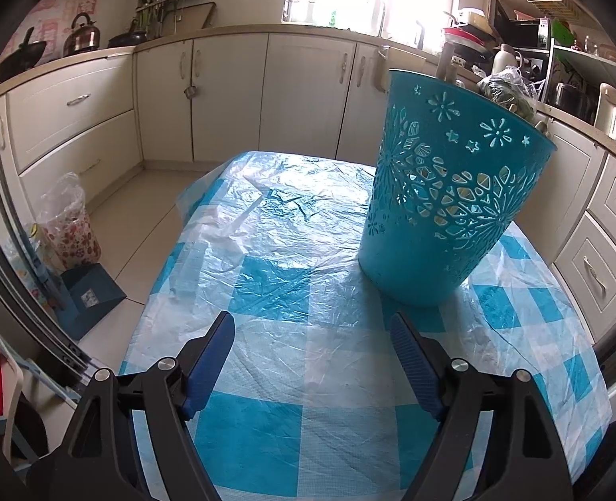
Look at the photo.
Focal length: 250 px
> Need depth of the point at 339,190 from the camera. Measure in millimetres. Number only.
305
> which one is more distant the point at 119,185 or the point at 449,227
point at 119,185
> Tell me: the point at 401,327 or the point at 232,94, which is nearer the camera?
point at 401,327
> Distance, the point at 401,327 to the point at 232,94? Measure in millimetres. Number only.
1157
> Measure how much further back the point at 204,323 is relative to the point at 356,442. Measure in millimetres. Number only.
42
